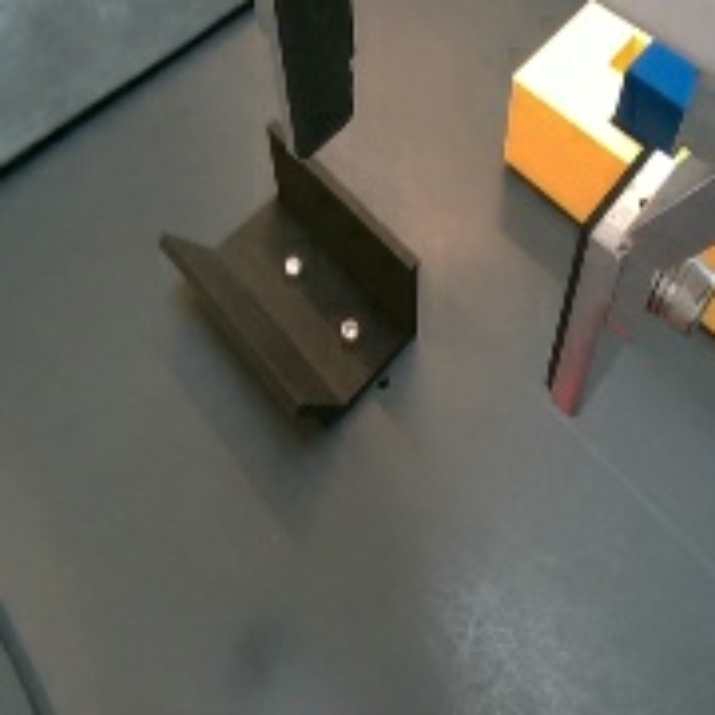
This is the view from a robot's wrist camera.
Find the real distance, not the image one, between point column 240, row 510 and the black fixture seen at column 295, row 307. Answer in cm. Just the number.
9.5
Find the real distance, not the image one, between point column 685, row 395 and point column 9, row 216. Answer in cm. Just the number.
42.6
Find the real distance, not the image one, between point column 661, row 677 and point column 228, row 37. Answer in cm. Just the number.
43.8
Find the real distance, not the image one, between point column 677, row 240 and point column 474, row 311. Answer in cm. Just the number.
26.4
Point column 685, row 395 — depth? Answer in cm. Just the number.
33.0
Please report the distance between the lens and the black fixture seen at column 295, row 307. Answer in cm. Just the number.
36.5
